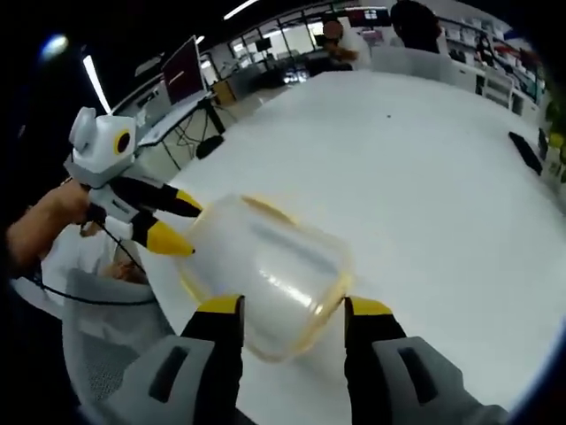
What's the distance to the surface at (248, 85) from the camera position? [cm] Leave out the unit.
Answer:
397.7
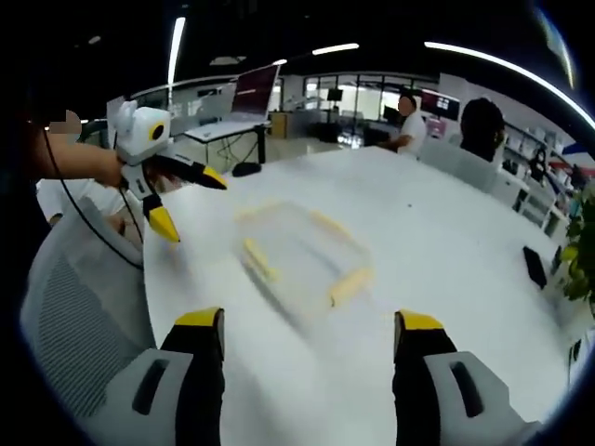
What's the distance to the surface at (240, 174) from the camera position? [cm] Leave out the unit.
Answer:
58.4
